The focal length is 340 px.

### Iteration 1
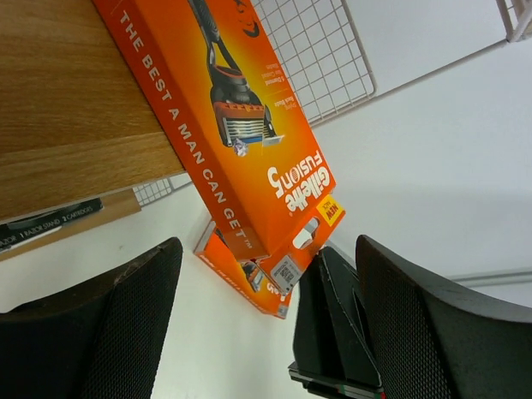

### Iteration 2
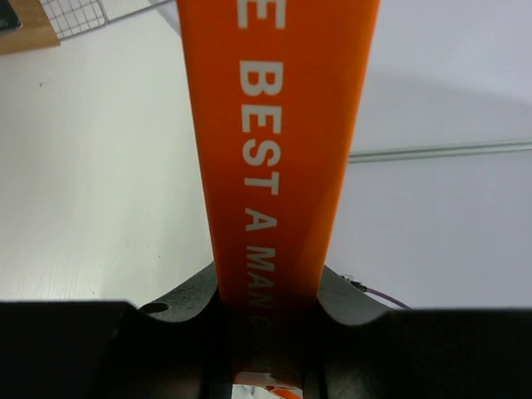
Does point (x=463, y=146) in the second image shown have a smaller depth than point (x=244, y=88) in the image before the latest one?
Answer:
no
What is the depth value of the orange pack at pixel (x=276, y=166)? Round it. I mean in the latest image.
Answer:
around 0.06m
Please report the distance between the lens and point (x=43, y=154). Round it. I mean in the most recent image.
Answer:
around 0.34m
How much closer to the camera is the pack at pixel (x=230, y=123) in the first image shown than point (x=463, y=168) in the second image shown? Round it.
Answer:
0.76m
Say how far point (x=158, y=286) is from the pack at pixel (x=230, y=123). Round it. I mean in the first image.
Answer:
around 0.09m
